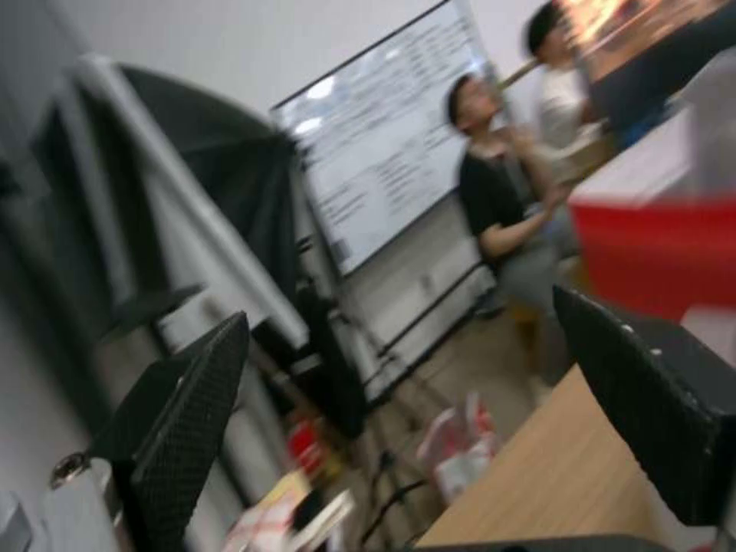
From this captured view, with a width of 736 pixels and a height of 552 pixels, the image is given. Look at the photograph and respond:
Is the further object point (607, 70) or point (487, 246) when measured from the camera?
point (487, 246)

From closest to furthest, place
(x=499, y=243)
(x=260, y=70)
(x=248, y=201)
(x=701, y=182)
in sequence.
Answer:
(x=701, y=182), (x=248, y=201), (x=499, y=243), (x=260, y=70)

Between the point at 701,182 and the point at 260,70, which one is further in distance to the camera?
the point at 260,70

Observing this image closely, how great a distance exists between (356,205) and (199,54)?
119.6 centimetres

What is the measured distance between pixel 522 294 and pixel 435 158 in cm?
108.6

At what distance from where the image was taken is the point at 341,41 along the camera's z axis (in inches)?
97.45

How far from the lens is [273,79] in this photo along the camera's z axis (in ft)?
7.795

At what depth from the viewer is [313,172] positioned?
2.279m

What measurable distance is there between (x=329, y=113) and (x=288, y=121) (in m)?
0.257

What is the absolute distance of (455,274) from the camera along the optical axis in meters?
2.787

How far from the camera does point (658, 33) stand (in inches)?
40.49

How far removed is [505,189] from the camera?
66.42 inches

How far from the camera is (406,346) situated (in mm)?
2684

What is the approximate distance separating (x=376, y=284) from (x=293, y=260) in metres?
1.597

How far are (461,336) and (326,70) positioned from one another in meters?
1.670

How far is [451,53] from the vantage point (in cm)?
255.5

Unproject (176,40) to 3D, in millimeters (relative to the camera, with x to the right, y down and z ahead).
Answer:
(-1174, -1109, 2247)

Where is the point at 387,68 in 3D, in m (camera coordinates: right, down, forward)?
(0.127, -1.048, 2.432)

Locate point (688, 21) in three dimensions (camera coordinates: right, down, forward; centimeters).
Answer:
(88.1, -53.6, 101.1)

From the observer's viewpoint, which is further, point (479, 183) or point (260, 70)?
point (260, 70)

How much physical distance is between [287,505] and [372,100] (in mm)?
1949

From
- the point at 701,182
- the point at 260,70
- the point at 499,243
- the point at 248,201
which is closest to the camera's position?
the point at 701,182

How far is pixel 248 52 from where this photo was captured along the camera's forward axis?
2.341 m
